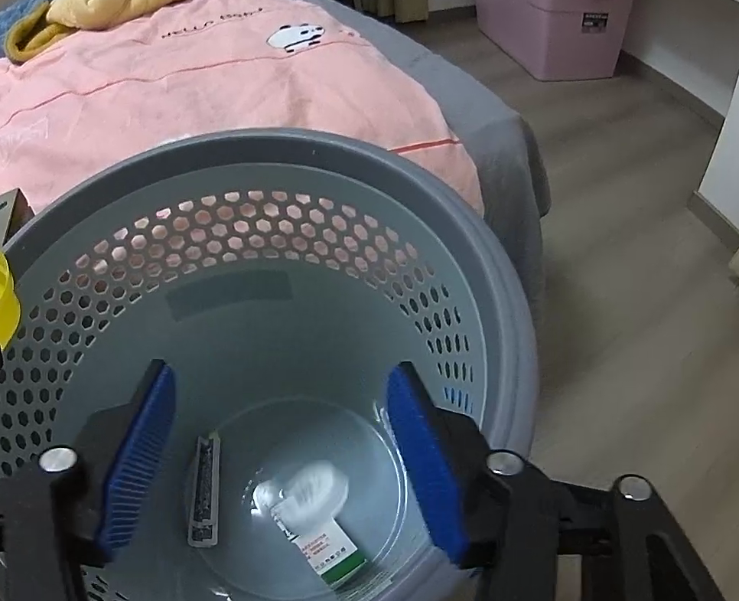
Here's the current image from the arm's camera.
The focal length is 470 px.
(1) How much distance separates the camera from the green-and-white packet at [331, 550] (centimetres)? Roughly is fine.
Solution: 32 cm
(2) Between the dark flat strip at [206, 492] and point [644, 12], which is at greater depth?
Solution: point [644, 12]
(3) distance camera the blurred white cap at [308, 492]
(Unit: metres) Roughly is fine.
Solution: 0.36 m
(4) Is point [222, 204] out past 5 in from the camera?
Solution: yep
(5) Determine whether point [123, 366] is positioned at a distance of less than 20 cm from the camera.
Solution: nope
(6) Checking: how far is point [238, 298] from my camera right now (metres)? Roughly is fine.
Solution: 0.32 m
